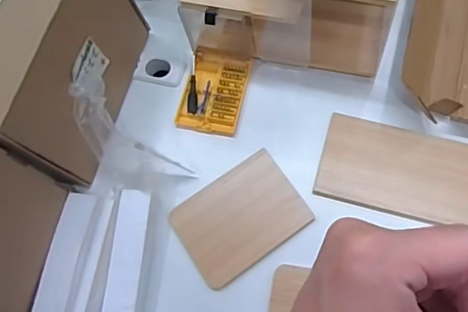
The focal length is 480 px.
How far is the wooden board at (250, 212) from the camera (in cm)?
81.3
